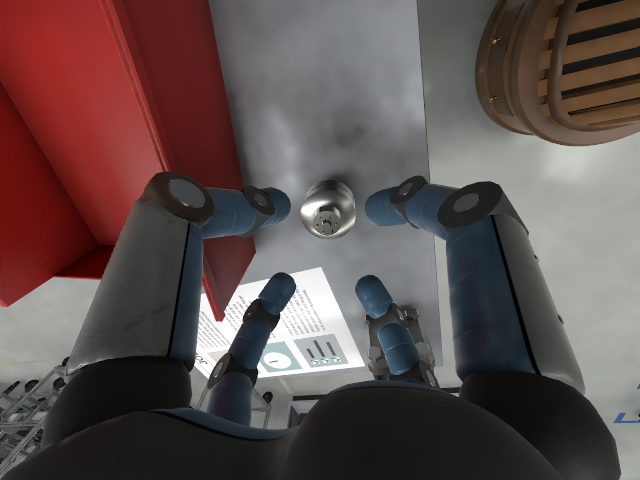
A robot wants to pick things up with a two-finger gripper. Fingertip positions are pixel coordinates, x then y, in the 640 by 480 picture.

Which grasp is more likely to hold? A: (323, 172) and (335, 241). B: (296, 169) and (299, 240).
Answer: A

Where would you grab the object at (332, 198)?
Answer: [[292, 205], [366, 214]]

